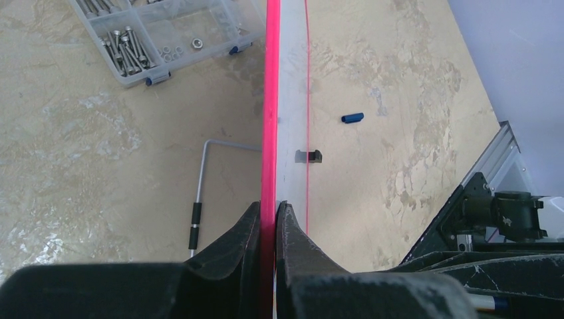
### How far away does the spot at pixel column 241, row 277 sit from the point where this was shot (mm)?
Around 67 millimeters.

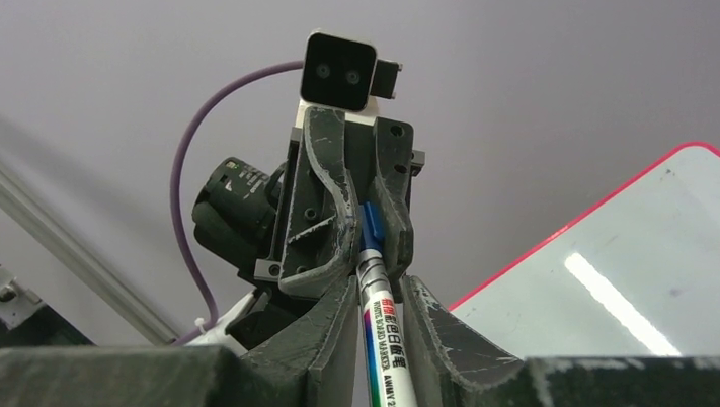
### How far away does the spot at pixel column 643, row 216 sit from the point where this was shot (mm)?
Around 495 millimeters.

